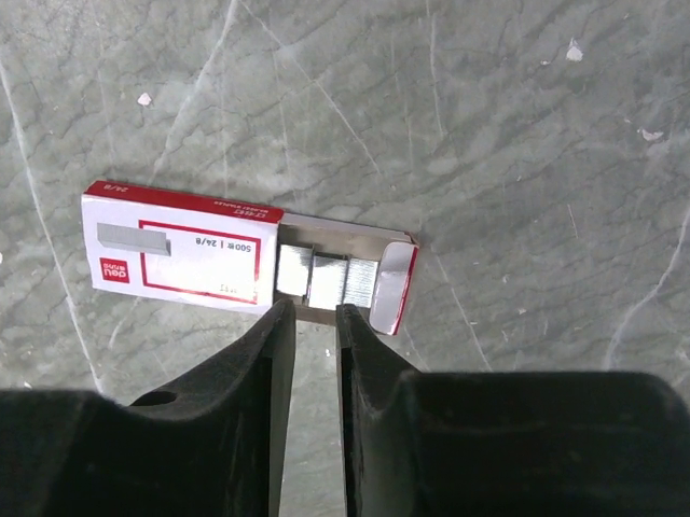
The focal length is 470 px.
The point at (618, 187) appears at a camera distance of 0.152 m.
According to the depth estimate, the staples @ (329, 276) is 0.169 m from the camera.
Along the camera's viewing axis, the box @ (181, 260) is 0.163 m out.
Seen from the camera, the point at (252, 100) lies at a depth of 0.150 m.
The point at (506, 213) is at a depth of 0.159 m.
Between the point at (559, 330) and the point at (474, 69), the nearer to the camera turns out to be the point at (474, 69).
